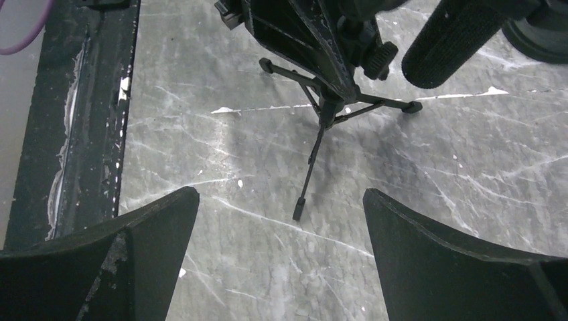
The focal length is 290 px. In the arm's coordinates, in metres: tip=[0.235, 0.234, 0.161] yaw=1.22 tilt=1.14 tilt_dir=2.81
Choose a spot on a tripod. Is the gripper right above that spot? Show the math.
Tripod: pixel (330, 106)
Spot straight below the gripper: (293, 217)
Gap right in the image ≈ 0.035 m
Gap up in the image ≈ 0.081 m
Image right, in the arm's axes = (cos(yaw), sin(yaw)) = (cos(1.22), sin(1.22)) = (0.344, 0.939)
Image up, in the arm's axes = (-sin(yaw), cos(yaw)) = (-0.939, 0.344)
Move = gap right · image right + gap up · image up = 0.035 · (0.344, 0.939) + 0.081 · (-0.939, 0.344) = (-0.064, 0.061) m
Goal = tip + move = (0.235, 0.234) + (-0.064, 0.061) = (0.171, 0.295) m
Length of the move = √((-0.064)² + 0.061²) = 0.088 m
Lined up (within 0.02 m)? 0.088 ≥ 0.02, so no
